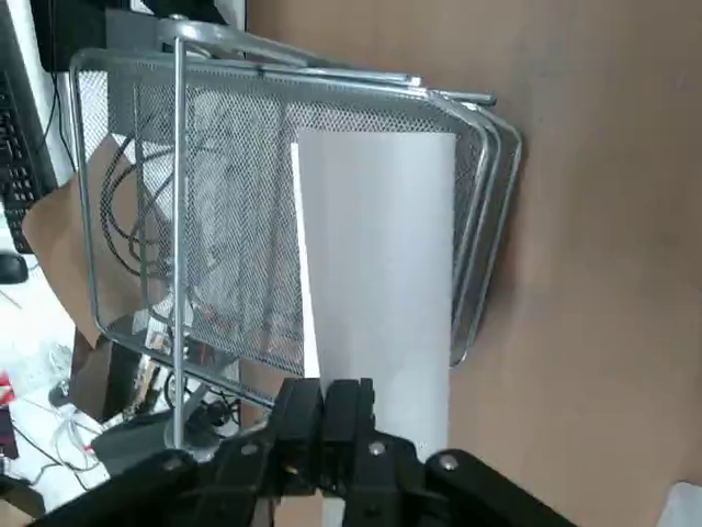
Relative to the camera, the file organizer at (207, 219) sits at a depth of 38.2cm.
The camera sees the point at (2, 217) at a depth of 76.4cm.
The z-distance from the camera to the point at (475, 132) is 28.0cm.
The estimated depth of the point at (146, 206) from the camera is 41.2cm.
